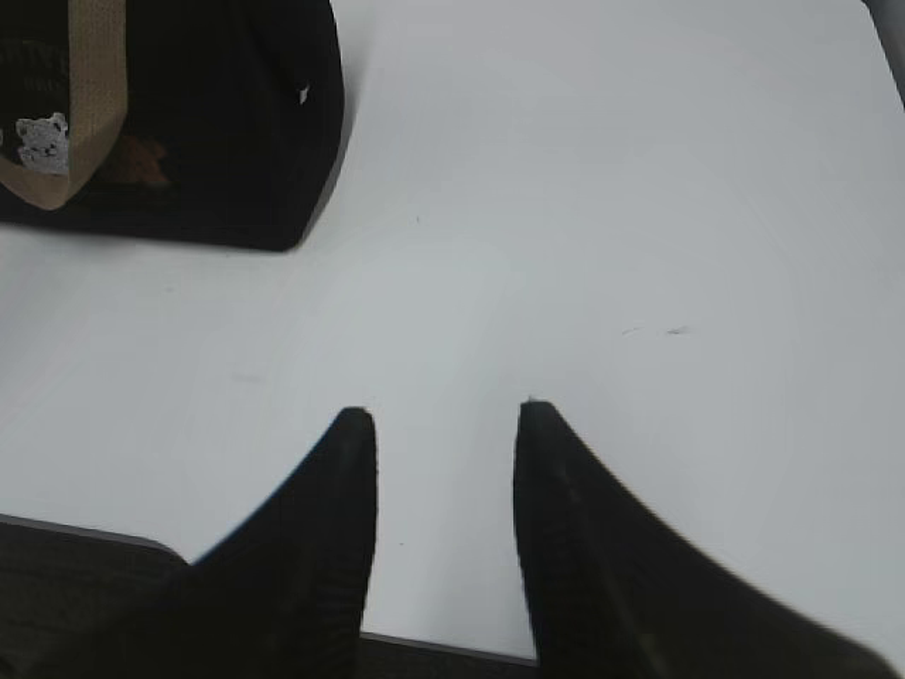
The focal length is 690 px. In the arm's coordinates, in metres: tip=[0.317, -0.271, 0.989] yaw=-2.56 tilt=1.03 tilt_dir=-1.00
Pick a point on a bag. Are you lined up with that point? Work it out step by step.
Bag: pixel (214, 142)
Spot straight below the gripper: (437, 662)
Gap right in the image ≈ -0.119 m
Gap up in the image ≈ 0.246 m
Image right, in the arm's axes = (cos(yaw), sin(yaw)) = (cos(-2.56), sin(-2.56)) = (-0.836, -0.549)
Image up, in the arm's axes = (-sin(yaw), cos(yaw)) = (0.549, -0.836)
Move = gap right × image right + gap up × image up = -0.119 × (-0.836, -0.549) + 0.246 × (0.549, -0.836) = (0.235, -0.140) m
Goal = tip + move = (0.317, -0.271) + (0.235, -0.140) = (0.552, -0.411) m
Length of the move = √(0.235² + (-0.140)²) = 0.274 m
Lined up (within 0.02 m)? 0.274 ≥ 0.02, so no
